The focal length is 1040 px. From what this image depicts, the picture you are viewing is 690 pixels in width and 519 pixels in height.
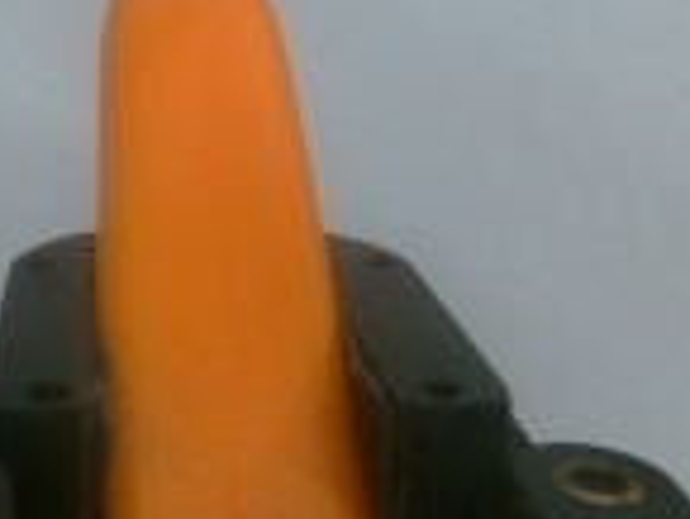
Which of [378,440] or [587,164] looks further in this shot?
[587,164]

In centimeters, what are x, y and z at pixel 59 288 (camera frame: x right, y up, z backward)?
(-2.7, -0.3, -9.6)

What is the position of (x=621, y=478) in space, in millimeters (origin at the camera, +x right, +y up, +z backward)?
(18, -15, -75)

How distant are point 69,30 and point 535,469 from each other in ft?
0.566

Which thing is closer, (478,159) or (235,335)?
(235,335)

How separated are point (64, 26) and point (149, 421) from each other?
0.514 feet

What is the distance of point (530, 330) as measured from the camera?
0.196 metres

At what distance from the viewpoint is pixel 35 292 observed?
0.094m

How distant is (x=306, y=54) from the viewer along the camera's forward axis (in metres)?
0.234

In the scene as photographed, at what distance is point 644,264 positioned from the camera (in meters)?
0.216

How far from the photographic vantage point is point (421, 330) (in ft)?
0.293

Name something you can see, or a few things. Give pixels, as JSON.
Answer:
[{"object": "brush", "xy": [211, 283]}]

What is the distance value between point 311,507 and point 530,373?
115 mm

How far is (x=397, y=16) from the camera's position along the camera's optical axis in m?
0.253

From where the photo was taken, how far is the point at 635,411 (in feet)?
0.624

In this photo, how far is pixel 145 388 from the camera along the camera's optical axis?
8.5cm

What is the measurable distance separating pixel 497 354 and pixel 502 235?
0.030 metres
